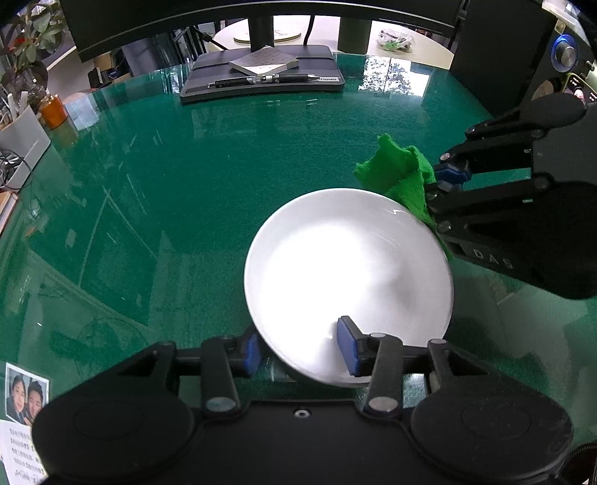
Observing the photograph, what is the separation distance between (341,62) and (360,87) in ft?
0.319

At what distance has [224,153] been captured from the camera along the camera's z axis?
258 millimetres

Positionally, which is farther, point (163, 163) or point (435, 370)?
point (163, 163)

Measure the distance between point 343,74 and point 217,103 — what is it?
19.9 cm

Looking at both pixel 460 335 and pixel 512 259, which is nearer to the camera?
pixel 512 259

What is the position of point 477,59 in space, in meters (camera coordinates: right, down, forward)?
(0.309, -0.352, 0.322)

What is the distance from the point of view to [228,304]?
7.34 inches

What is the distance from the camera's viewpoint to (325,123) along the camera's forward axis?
287mm

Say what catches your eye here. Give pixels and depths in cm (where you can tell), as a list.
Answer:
- speaker [522,56]
- white bowl [347,276]: 15.6 cm
- grey tray [208,71]: 33.5 cm
- green cloth [401,175]: 15.0 cm

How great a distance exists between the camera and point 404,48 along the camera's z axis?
555mm

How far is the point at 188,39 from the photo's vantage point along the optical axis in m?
1.569

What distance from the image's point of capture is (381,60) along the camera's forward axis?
402 millimetres

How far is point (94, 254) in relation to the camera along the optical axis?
7.91 inches

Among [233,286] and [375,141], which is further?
[375,141]

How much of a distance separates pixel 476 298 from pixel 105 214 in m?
0.347

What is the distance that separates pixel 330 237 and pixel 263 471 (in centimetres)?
13.4

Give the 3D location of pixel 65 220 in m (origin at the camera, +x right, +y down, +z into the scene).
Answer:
(-0.260, -0.041, 0.219)

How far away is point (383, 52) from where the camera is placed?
1.766ft
